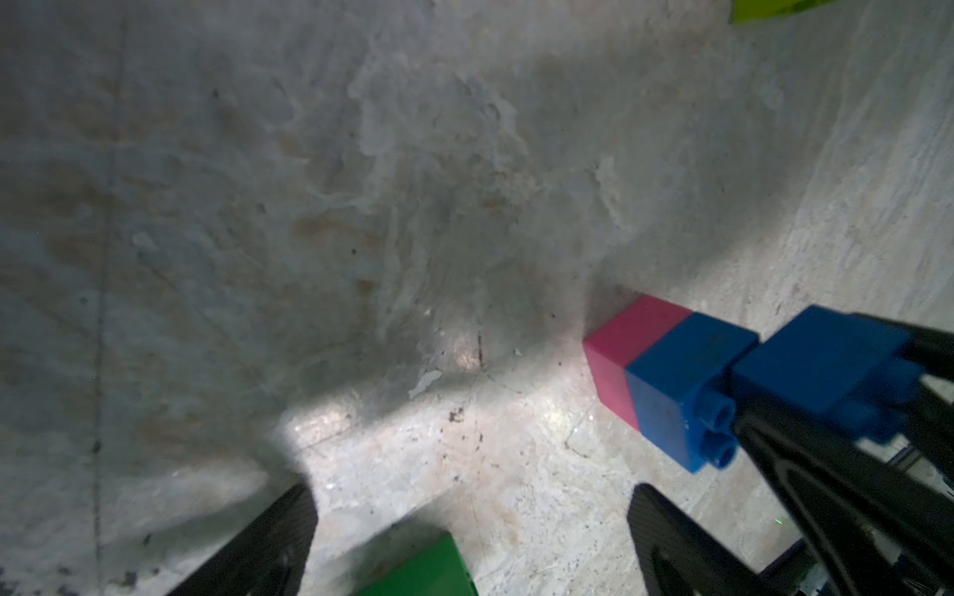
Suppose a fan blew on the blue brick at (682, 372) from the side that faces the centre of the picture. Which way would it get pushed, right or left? right
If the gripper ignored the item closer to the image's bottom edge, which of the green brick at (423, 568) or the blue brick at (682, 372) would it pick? the blue brick
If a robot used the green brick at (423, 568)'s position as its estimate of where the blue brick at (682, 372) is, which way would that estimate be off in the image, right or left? left
